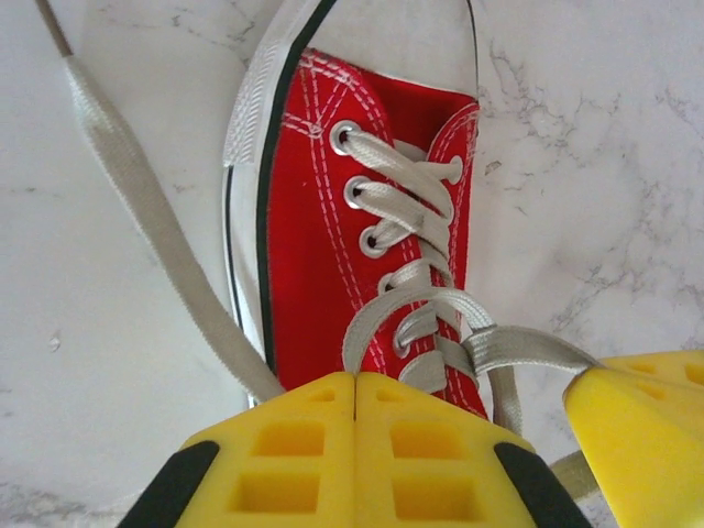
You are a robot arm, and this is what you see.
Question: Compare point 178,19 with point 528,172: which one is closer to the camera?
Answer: point 178,19

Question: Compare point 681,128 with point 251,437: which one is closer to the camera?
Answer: point 251,437

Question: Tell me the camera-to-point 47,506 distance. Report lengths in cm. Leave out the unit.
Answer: 11.9

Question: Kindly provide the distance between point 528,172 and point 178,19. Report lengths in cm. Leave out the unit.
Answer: 19.1

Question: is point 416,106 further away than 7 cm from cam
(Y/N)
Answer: Y

